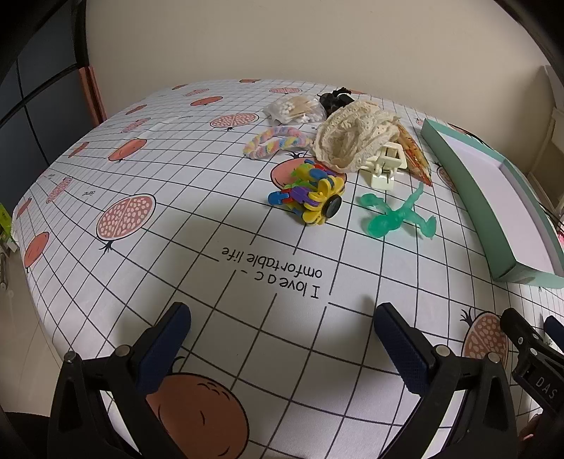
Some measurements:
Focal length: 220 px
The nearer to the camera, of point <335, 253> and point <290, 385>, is point <290, 385>.
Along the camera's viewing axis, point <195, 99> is 39.8 centimeters out.
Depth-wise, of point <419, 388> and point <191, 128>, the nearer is point <419, 388>.
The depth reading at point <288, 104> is 24.5 centimeters.
